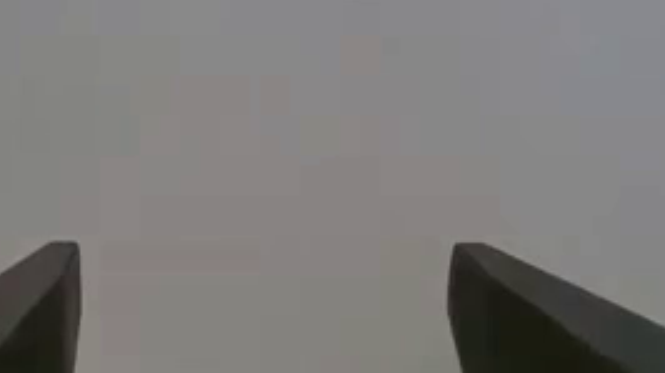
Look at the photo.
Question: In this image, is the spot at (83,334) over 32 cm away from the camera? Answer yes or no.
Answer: no

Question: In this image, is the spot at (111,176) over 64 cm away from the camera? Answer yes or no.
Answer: no

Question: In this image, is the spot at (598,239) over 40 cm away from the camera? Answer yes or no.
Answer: no

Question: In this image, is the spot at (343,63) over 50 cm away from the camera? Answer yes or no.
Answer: no

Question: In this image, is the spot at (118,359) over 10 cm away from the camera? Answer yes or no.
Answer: yes

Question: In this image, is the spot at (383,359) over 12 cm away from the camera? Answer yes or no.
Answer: yes

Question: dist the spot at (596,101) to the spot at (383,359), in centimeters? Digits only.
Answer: 11.4

